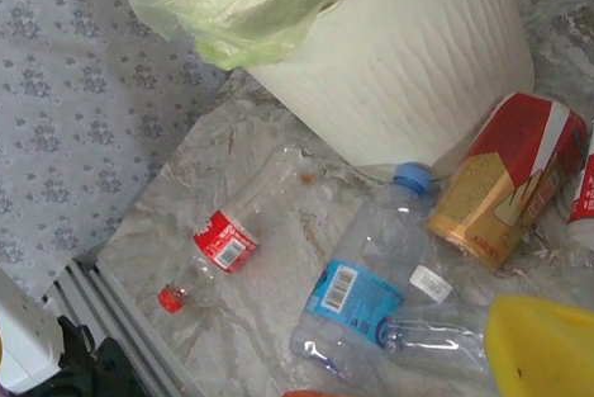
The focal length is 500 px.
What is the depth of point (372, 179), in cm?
53.3
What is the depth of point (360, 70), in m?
0.37
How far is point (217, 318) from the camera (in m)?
0.56
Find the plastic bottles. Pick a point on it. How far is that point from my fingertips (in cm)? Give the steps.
Where the fingertips would meet: at (242, 322), depth ~ 9.3 cm
Plastic bottles: at (364, 292), depth ~ 39.2 cm
Ahead = object depth - fingertip depth = 39.2 - 9.3 = 29.9 cm
Right of the fingertips ~ 10.0 cm
Down from the fingertips ~ 8.9 cm
Straight-line distance = sqrt(ahead**2 + right**2 + down**2) = sqrt(29.9**2 + 10.0**2 + 8.9**2) = 32.8 cm
